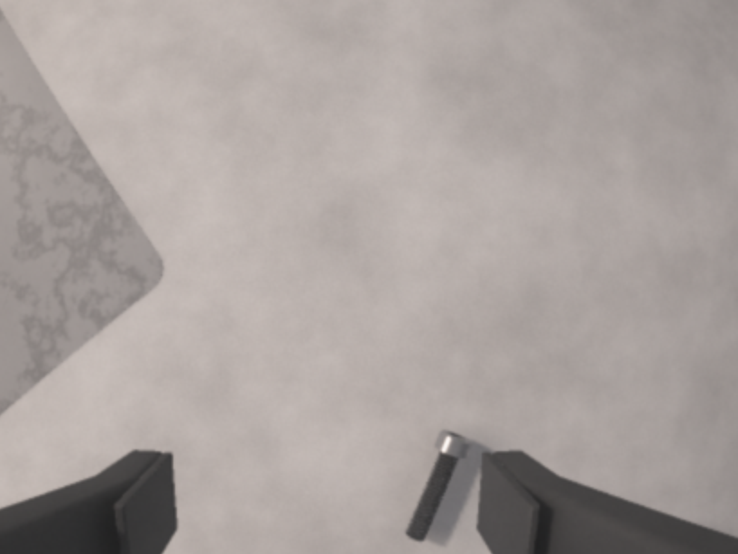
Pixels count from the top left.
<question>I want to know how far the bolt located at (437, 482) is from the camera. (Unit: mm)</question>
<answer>The depth is 230mm.</answer>
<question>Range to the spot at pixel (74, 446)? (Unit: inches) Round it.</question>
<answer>About 9in from the camera.</answer>
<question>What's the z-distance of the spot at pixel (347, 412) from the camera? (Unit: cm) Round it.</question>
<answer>Roughly 24cm from the viewpoint.</answer>
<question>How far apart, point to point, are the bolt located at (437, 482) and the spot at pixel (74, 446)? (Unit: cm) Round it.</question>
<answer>~17cm</answer>
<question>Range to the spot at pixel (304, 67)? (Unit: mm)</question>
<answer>Around 244mm.</answer>
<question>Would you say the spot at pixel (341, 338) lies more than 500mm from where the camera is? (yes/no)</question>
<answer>no</answer>
